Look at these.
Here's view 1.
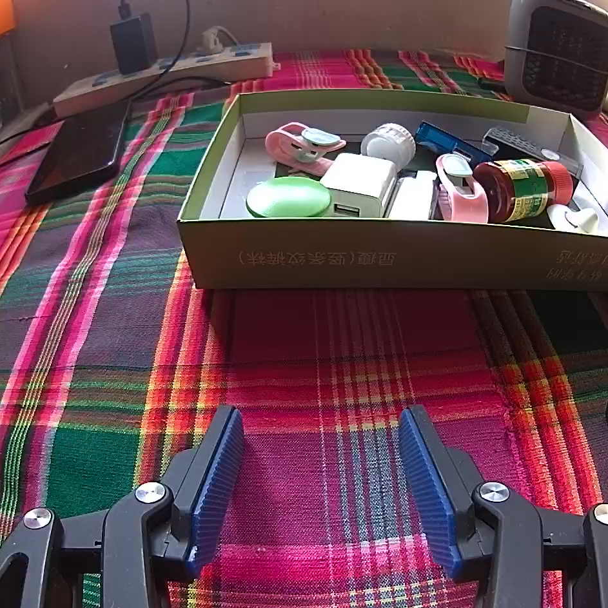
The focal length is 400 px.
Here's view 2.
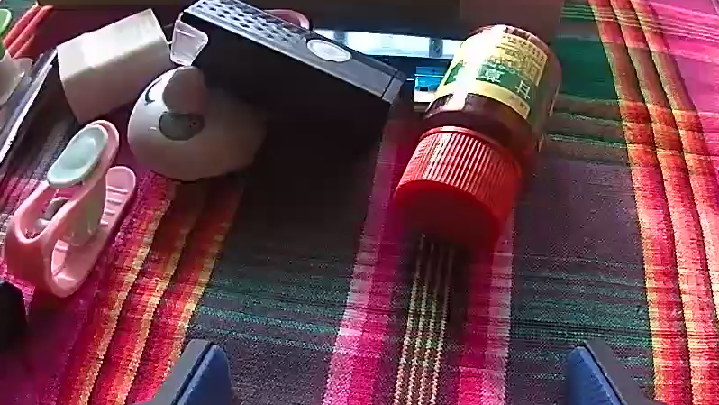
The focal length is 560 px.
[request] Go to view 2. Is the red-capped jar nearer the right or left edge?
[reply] right
